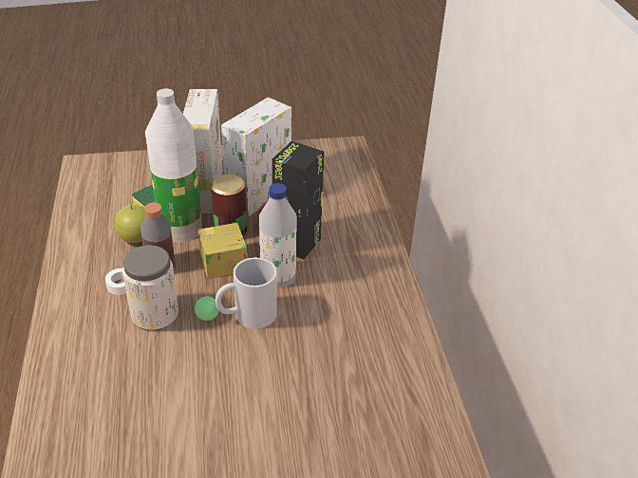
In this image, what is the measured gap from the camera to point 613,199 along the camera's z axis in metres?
1.018

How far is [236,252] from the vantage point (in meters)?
1.380

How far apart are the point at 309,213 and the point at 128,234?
35.4 cm

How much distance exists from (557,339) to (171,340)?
639mm

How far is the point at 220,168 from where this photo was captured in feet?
5.354

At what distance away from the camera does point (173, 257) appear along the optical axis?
4.583 ft

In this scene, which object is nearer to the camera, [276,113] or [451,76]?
[276,113]

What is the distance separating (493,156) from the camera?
4.683ft

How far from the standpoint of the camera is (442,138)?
1.720 metres

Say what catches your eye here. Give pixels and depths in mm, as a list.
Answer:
- can (229, 201): 1416 mm
- bottle (279, 235): 1304 mm
- box (205, 140): 1434 mm
- mug (253, 299): 1260 mm

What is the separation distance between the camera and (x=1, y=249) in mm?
2563

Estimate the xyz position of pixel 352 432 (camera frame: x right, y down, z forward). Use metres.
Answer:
(0.051, 0.297, 1.148)

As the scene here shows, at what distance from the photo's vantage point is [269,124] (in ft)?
4.815

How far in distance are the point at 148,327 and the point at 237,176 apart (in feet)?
1.139

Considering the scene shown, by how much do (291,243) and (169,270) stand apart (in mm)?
225

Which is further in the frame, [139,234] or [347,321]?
[139,234]

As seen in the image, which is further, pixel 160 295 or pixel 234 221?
pixel 234 221

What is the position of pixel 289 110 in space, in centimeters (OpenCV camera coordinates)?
(-6.0, -25.9, 150.3)
